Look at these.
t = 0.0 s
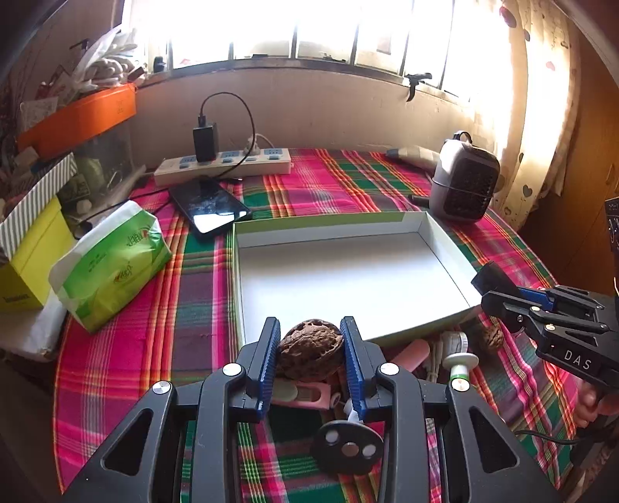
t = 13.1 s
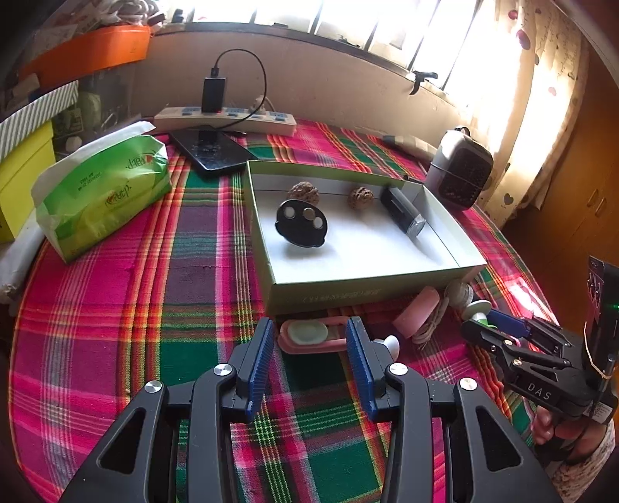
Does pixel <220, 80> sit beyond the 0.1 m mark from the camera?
Yep.

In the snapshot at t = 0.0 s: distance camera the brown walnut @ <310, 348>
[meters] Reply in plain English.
The distance from the camera to the brown walnut @ <310, 348> is 0.101 m.

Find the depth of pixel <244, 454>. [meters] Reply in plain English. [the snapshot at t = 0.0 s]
The z-distance from the camera to pixel <244, 454> is 0.120 m.

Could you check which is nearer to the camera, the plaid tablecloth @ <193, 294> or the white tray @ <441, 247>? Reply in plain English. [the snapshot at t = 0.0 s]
Between the plaid tablecloth @ <193, 294> and the white tray @ <441, 247>, the lens is nearest to the plaid tablecloth.

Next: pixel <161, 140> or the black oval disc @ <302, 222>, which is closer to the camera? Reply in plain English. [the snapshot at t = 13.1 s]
Of pixel <161, 140> and the black oval disc @ <302, 222>, the shallower in depth is the black oval disc @ <302, 222>.

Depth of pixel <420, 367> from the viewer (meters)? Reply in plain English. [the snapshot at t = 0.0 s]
The range from the camera to pixel <420, 367> is 0.175 m.

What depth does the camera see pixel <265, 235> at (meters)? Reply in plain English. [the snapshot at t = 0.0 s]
From where the picture was taken, pixel <265, 235> is about 0.251 m away.

